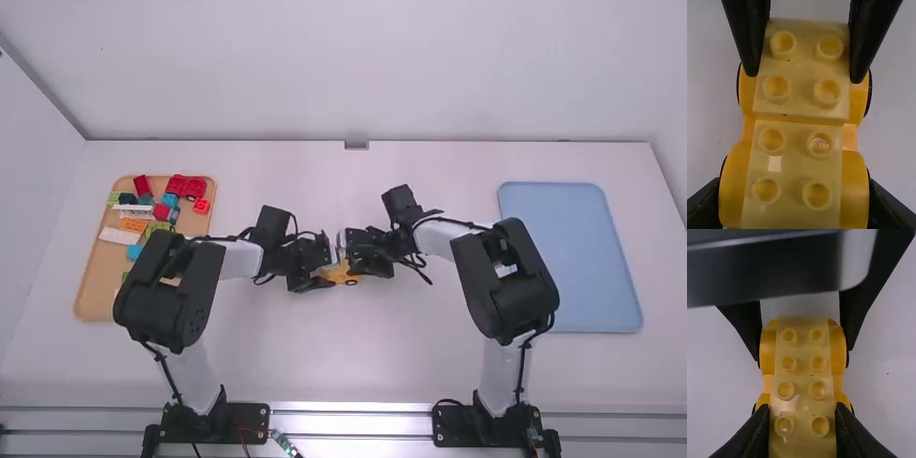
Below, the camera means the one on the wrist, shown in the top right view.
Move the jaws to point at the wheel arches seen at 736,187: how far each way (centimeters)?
Left by 1.9 cm / up by 1.7 cm
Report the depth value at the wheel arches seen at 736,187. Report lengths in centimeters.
About 7.4 cm
